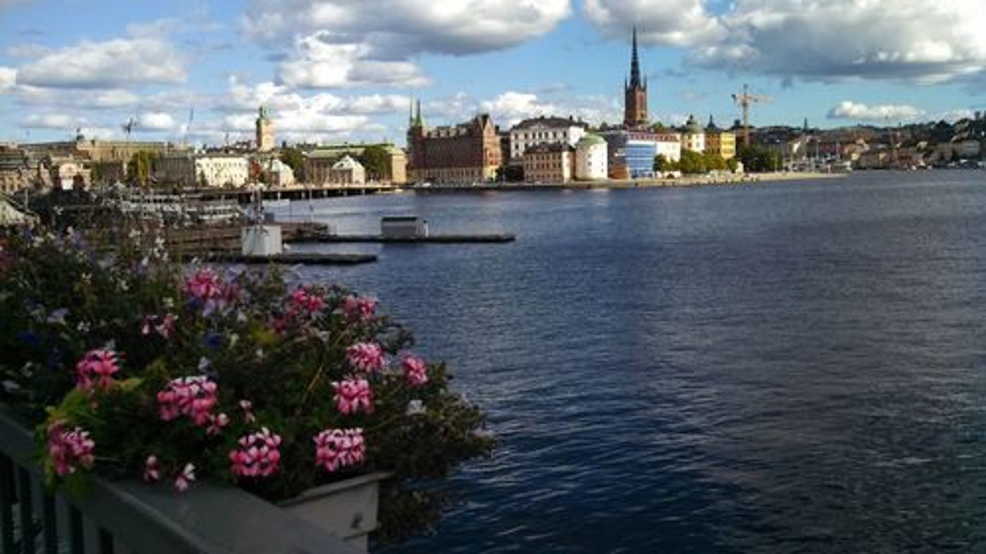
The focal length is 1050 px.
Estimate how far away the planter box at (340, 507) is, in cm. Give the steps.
Endpoints: (278, 505), (379, 505)
Physical span ≈ 32.1 cm
Span in the image = 379 - 278 = 101 px
Depth = focal length · physical span / span in the image = 1050 · 32.1 / 101 = 333.7 cm
